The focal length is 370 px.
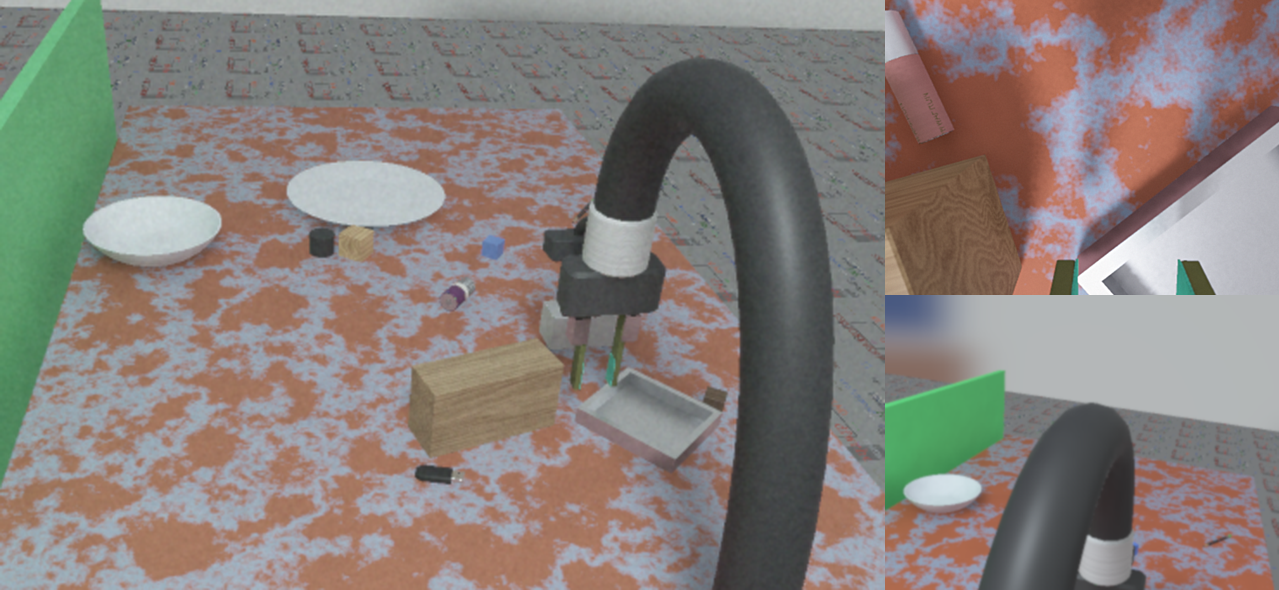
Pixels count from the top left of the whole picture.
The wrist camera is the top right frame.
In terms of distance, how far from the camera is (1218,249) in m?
0.16

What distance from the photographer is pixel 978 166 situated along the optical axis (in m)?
0.15

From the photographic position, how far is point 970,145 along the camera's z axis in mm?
159

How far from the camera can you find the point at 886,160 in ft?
0.53

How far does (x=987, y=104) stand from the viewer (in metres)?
0.16

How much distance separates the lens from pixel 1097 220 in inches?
6.50

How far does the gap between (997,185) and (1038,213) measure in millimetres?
21

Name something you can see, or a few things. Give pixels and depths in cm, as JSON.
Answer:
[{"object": "tray", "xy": [1247, 244], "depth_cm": 16.3}, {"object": "battery", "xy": [906, 74], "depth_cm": 14.1}]

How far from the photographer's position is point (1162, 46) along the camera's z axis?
151 millimetres

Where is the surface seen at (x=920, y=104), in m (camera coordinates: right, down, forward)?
(-0.061, -0.016, 0.143)

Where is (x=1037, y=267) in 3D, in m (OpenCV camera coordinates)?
(-0.020, 0.054, 0.170)

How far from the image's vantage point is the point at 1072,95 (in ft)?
0.51
